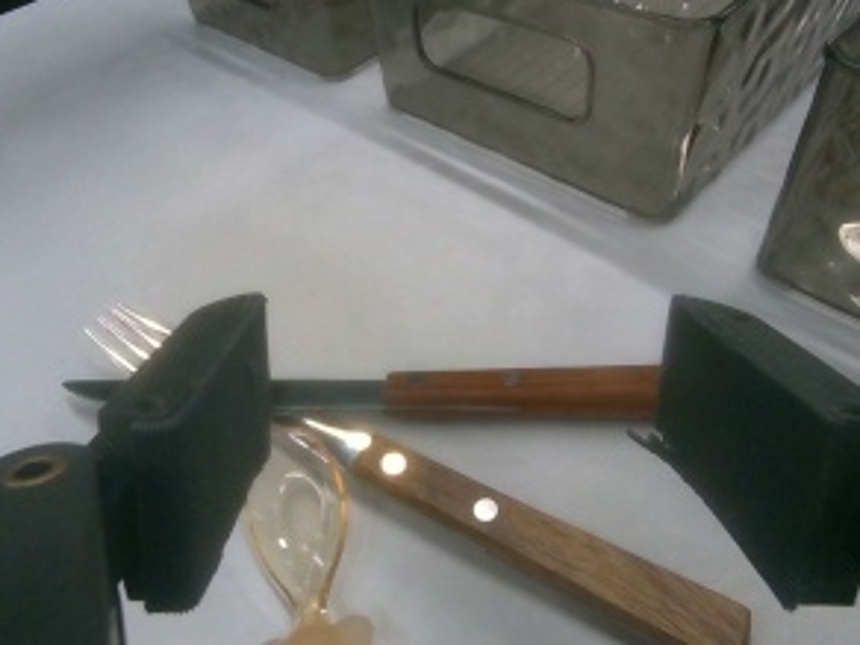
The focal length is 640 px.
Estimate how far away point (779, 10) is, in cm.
20.3
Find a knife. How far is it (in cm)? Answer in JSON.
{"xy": [608, 390], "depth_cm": 17.7}
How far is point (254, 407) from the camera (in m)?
0.091
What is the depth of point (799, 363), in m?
0.077
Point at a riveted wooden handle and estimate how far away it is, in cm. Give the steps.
Pixel: (661, 605)
Edges: (538, 575), (563, 522)
Apparent size = √((563 - 538)² + (575 - 522)²) = 59 px
Real size ≈ 1.4 cm
Distance = focal length × real size / apparent size = 640 × 1.4 / 59 = 15.2 cm
